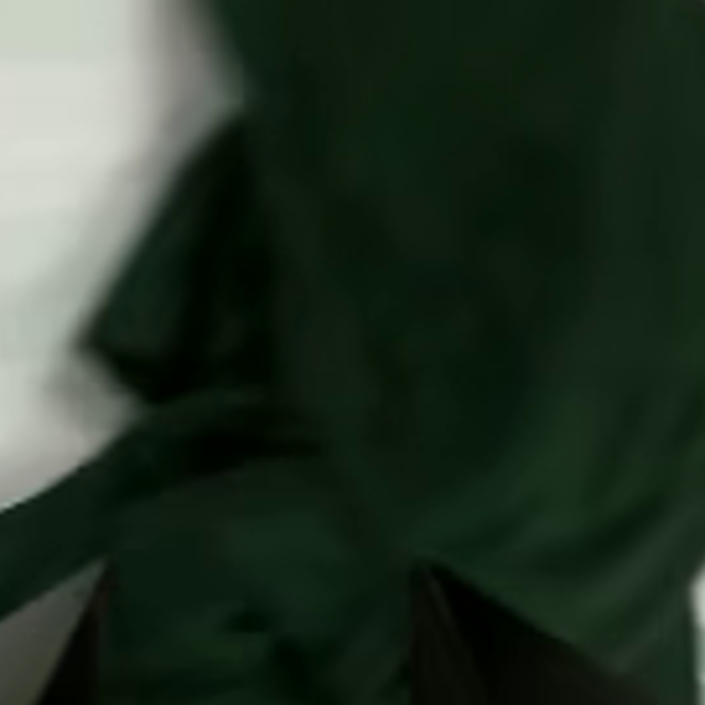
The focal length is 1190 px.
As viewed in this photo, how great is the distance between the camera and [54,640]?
0.156 metres

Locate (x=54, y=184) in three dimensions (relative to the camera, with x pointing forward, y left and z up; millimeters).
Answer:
(343, 87, 50)

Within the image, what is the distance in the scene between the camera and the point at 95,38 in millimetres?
346

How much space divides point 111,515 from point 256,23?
15.0 cm

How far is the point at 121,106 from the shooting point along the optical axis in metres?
0.350

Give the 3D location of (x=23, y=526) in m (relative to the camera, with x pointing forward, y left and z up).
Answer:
(0.324, 0.092, -0.049)

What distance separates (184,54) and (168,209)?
0.156 feet

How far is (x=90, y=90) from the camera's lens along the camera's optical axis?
0.346 meters

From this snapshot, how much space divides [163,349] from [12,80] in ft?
0.294

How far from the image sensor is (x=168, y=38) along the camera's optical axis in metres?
0.353

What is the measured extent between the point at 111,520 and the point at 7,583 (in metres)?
0.033

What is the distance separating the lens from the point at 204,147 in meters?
0.356

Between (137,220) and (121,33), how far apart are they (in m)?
0.055

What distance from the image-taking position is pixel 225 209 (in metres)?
0.354

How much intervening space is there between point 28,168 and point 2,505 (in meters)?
0.099

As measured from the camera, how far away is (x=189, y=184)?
353 millimetres

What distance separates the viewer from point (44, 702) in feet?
0.487

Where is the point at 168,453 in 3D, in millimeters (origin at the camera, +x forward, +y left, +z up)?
(338, 53, -29)
